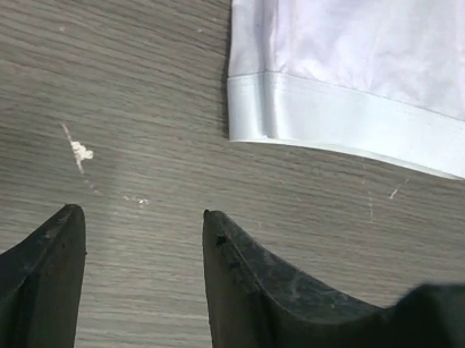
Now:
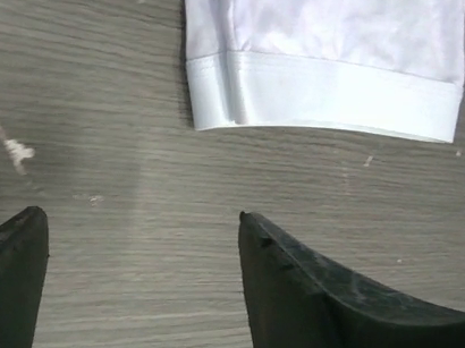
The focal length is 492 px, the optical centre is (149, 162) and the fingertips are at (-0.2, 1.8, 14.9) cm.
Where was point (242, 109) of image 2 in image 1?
[274, 125]
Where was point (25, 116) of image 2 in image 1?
[90, 121]
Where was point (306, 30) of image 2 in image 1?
[340, 60]
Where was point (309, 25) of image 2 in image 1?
[342, 56]
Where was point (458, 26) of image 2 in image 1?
out of view
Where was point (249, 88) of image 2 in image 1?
[282, 107]
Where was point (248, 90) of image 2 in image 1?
[282, 108]
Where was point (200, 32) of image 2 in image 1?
[242, 53]
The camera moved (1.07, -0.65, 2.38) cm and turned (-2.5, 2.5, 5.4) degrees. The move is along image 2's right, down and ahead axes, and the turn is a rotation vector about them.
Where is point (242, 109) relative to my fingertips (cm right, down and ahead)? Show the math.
Match in image 1: (274, 125)
Lens distortion: too large to triangulate
Depth by eye: about 20.4 cm
Right of the camera = (x - centre x) * depth / focal length = (242 - 149) * 20.4 / 492 = 3.9 cm
Down from the camera = (y - centre y) * depth / focal length = (109 - 162) * 20.4 / 492 = -2.2 cm
From the fingertips = (right, down, depth) - fingertips = (3.9, -2.2, 20.4) - (-0.2, 1.8, 14.9) = (4.1, -4.0, 5.5) cm
Is that point where the fingertips would close? no
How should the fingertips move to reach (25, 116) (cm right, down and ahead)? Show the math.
Match in image 1: (90, 121)
Lens distortion: small
With the camera's turn undone = (90, 121) rotated by (2.5, -2.5, -5.4) degrees = (63, 106)
Disparity in x = 63 - 25 = 38 px
Pixels from centre = 63 - 149 = -86 px
Depth = (focal length * move right - pixels from centre * move ahead) / disparity = (492 * 1.07 - (-86) * 2.38) / 38 = (526.44 - (-204.68)) / 38 = 731.12 / 38 = 19.2 cm
Right of the camera = (x - centre x) * depth / focal length = (25 - 149) * 19.2 / 492 = -4.8 cm
Down from the camera = (y - centre y) * depth / focal length = (116 - 162) * 19.2 / 492 = -1.8 cm
From the fingertips = (right, down, depth) - fingertips = (-4.8, -1.8, 19.2) - (-0.2, 1.8, 14.9) = (-4.6, -3.6, 4.3) cm
Is that point where the fingertips would close? no
